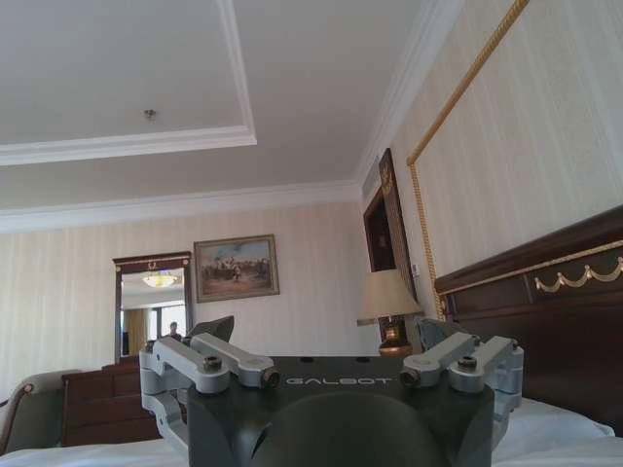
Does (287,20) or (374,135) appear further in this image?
(374,135)

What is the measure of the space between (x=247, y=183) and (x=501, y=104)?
8.892 ft

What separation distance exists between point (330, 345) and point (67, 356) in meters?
2.420

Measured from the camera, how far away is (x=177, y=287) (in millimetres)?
3627

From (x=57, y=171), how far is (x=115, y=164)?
0.473 m

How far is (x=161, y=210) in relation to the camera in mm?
3843

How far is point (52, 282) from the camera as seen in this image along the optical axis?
11.899ft

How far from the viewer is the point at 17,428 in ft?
8.881

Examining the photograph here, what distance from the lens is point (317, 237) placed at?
3853 mm

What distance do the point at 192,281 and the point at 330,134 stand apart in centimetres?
190.8

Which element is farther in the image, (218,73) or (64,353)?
(64,353)

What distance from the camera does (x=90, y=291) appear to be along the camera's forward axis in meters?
3.622

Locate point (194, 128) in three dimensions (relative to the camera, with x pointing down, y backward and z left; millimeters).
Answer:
(-823, -2924, 867)

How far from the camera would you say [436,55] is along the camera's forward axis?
1.906 meters

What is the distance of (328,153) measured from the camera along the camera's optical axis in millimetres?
3339

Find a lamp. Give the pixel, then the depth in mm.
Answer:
(389, 303), 2312 mm

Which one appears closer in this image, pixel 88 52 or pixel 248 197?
pixel 88 52

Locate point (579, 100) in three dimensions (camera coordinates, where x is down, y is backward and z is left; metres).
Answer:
(-0.375, -1.047, -0.755)
